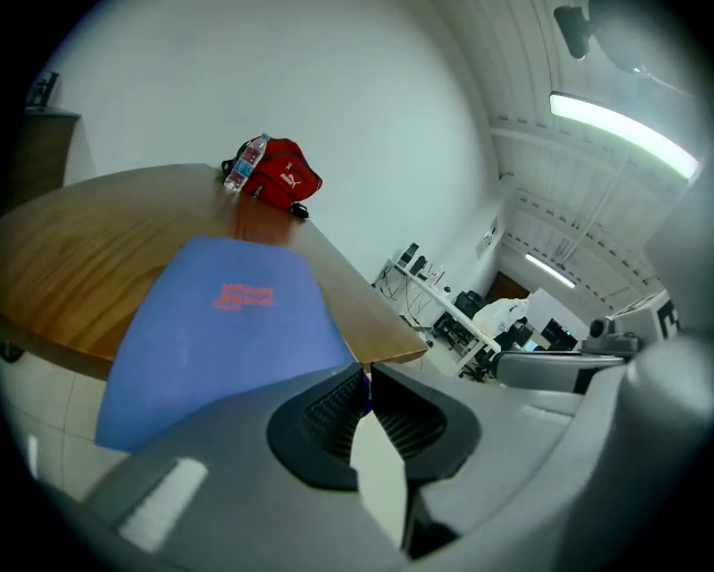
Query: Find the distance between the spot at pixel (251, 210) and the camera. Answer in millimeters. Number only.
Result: 372
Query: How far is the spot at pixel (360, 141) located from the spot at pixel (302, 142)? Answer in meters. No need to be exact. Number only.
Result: 0.35
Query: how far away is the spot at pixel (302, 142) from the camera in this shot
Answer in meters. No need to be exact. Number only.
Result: 0.70
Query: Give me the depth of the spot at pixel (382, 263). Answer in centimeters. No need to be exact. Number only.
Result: 157
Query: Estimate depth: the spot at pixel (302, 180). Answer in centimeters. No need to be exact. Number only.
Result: 66
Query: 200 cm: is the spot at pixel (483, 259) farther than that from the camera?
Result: yes
